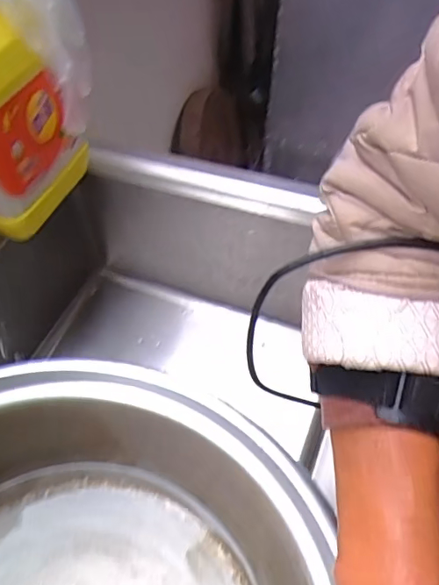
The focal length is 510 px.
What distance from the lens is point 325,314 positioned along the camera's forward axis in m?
0.290

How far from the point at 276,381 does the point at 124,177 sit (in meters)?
0.419

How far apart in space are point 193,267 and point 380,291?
663 millimetres

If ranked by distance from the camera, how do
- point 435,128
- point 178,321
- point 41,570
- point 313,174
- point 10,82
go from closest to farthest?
point 435,128
point 41,570
point 10,82
point 178,321
point 313,174

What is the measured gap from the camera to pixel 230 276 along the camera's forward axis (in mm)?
905

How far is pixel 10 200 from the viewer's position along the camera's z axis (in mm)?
680

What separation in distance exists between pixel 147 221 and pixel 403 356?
0.663 metres

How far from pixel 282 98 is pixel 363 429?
1.599 metres

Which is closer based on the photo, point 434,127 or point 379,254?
point 434,127

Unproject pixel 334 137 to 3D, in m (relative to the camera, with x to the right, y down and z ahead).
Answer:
(0.355, -0.477, 1.682)

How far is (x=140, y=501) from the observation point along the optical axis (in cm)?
48.5

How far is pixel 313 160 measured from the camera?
1.883 m

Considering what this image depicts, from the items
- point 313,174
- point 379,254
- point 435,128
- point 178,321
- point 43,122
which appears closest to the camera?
point 435,128

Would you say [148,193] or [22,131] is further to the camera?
[148,193]

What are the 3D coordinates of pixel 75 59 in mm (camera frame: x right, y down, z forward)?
(-184, -292, 666)

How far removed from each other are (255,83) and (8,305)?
4.512 ft

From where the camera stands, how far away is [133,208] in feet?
2.837

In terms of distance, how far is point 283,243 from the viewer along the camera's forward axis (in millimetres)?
800

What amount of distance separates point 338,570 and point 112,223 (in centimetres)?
74.8

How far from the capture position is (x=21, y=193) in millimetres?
682

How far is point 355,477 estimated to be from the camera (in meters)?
0.278

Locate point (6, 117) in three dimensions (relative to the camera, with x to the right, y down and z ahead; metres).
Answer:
(-0.263, -0.215, 0.635)
